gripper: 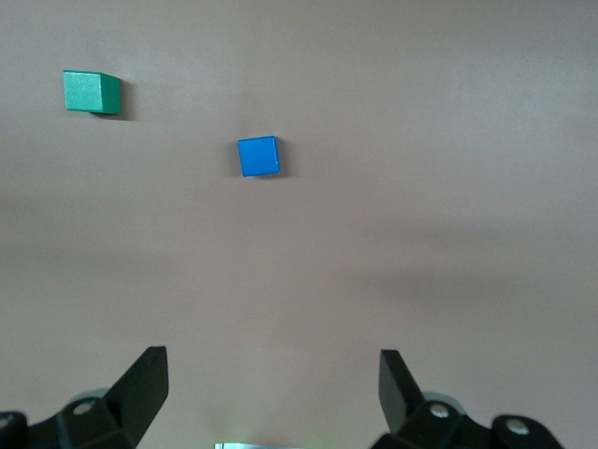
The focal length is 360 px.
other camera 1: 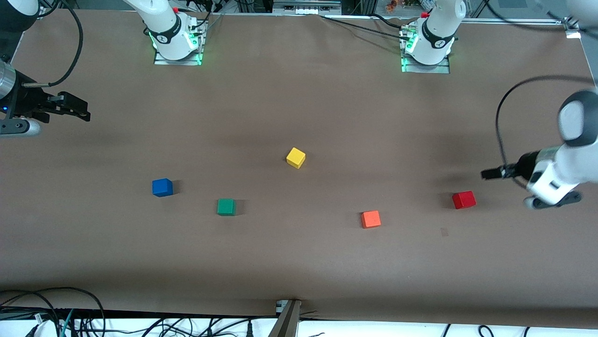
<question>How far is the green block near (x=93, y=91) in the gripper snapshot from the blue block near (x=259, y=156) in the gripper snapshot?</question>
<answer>22.9 cm</answer>
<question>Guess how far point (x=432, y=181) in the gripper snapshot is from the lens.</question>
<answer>54.2 cm</answer>
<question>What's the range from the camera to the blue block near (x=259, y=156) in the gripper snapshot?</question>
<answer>48.8 cm</answer>
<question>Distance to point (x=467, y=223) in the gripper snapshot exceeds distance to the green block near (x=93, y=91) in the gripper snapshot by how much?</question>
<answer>9.3 cm</answer>
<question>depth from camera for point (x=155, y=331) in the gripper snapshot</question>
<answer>60.1 cm</answer>
